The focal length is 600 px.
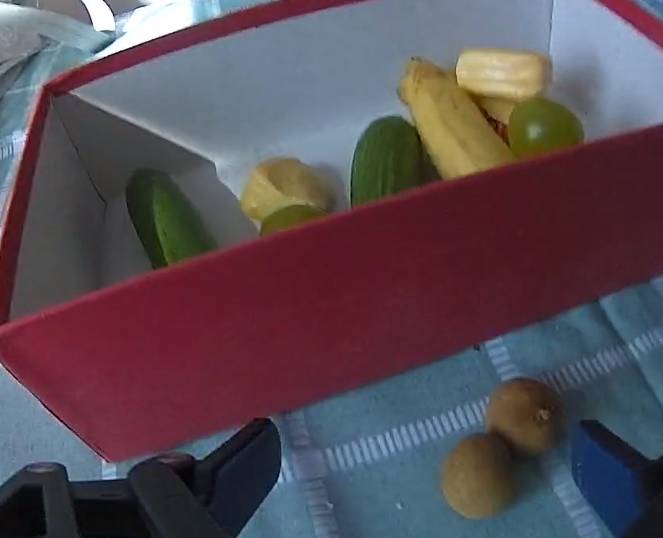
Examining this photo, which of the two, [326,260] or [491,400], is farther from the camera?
[491,400]

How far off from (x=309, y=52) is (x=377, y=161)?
9.0 cm

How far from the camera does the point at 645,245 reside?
23.0 centimetres

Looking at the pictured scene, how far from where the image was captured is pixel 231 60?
315mm

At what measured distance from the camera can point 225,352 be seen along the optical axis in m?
0.206

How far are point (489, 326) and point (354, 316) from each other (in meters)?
0.065

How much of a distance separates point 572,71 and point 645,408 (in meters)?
0.220

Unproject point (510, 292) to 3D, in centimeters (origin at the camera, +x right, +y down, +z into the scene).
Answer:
(7.0, 0.9, 22.6)

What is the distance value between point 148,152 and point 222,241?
81 millimetres

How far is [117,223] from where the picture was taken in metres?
0.340

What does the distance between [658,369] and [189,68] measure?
28.0 cm

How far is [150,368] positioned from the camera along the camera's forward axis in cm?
20.2

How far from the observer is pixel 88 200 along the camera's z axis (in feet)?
1.071

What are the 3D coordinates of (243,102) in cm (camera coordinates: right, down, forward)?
(-5.3, -9.6, 33.6)

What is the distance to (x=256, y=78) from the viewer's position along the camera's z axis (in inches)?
12.87

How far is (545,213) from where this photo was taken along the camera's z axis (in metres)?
0.198

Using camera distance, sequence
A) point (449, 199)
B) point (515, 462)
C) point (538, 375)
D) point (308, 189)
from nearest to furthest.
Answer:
point (449, 199), point (515, 462), point (538, 375), point (308, 189)

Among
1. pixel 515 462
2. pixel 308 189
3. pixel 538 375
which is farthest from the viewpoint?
pixel 308 189

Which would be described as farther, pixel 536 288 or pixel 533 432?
pixel 536 288

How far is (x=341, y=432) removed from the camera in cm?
23.6

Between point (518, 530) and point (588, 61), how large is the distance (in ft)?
0.868

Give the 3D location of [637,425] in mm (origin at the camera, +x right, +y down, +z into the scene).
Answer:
(121, 63, 211)

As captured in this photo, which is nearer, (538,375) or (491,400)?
(491,400)
